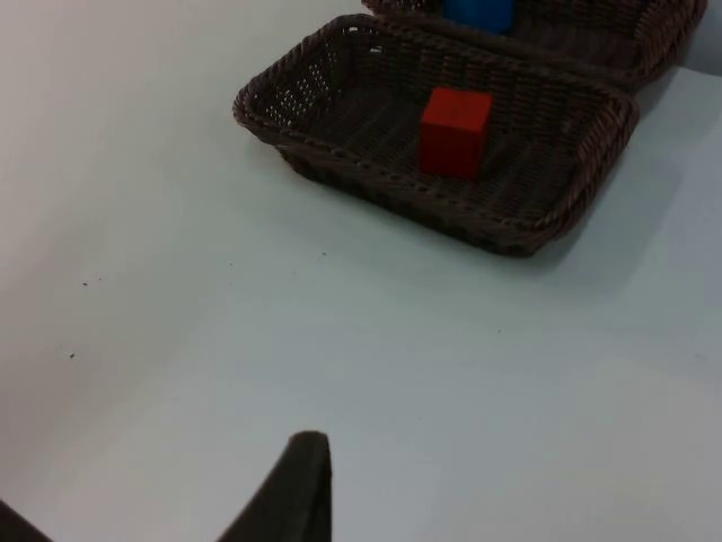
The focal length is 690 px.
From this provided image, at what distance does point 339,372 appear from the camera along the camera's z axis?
0.46 meters

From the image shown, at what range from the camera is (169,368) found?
0.47m

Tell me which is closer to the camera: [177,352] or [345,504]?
[345,504]

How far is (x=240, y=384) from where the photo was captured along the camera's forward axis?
458 mm

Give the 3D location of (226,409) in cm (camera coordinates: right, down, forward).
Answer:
(-8.6, 7.7, 44.7)

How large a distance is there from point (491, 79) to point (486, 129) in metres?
0.07

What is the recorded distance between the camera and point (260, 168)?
60.4cm

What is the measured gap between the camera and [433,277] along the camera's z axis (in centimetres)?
51.4

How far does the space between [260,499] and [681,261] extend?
49.6 centimetres

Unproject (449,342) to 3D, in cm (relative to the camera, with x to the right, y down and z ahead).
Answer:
(6.2, 3.6, 47.5)

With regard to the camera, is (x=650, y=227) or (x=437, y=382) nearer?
(x=437, y=382)

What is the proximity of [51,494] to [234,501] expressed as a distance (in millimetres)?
110

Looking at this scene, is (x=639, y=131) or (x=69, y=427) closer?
(x=69, y=427)

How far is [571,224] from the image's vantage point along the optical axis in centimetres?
46.4

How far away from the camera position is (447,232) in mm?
531

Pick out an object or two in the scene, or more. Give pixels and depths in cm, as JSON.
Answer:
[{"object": "red cube", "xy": [456, 131], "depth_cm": 53.3}]

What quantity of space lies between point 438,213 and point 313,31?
0.36 m

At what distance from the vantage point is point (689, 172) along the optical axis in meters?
0.58
